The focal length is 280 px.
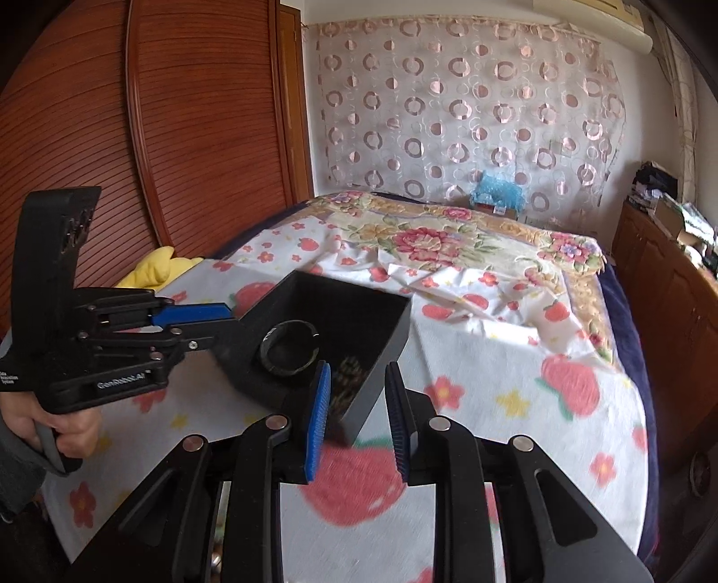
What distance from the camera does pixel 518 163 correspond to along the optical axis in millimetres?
1476

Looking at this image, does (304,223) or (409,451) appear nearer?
(409,451)

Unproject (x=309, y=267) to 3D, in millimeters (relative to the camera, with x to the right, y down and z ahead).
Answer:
(-155, -114, 877)

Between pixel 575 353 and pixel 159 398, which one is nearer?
pixel 159 398

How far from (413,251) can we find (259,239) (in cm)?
55.4

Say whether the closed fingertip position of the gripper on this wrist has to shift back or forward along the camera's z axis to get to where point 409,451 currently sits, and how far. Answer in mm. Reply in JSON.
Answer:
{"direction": "back", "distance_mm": 57}

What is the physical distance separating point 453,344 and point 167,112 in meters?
1.039

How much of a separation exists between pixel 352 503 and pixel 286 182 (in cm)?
137.3

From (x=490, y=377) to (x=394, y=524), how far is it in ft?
0.506

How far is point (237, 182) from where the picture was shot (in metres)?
0.993

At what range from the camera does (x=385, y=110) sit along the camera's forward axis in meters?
1.645

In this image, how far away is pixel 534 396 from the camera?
0.671ft

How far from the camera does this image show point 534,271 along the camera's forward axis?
844 millimetres

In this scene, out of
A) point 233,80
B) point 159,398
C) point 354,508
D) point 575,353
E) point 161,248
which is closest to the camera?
point 354,508

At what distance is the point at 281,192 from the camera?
1.253 meters

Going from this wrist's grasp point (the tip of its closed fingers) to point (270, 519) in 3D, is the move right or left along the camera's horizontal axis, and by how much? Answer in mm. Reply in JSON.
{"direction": "left", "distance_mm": 20}

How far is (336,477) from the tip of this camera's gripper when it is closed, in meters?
0.101

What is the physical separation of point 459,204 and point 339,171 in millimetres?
1007

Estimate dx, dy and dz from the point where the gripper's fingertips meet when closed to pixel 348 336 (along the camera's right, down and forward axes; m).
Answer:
(-0.010, -0.003, 0.143)

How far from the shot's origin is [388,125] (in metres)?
1.711

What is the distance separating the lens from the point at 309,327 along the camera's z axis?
27.2 cm

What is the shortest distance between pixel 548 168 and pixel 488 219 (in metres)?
0.864

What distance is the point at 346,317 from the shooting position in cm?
28.0

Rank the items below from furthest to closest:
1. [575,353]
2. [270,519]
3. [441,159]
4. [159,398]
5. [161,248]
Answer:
1. [441,159]
2. [161,248]
3. [575,353]
4. [159,398]
5. [270,519]

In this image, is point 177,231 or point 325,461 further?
point 177,231

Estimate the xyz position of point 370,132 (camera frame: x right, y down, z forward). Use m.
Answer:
(0.099, -1.279, 1.796)

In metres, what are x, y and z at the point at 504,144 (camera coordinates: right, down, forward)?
(0.989, -1.063, 1.448)
